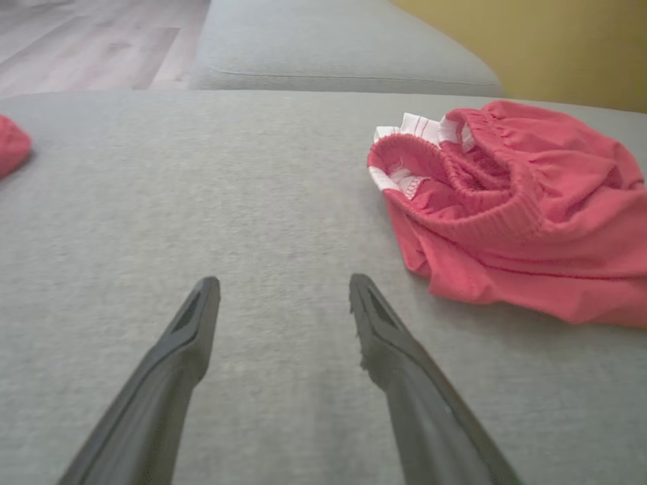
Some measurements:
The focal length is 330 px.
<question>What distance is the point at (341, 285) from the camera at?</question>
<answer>6.4 inches</answer>
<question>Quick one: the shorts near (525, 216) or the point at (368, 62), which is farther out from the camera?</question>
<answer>the point at (368, 62)</answer>
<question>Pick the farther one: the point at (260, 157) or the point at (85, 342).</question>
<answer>the point at (260, 157)</answer>
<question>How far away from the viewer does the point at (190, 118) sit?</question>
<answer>10.8 inches</answer>
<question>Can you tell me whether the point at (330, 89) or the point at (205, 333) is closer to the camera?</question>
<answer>the point at (205, 333)</answer>
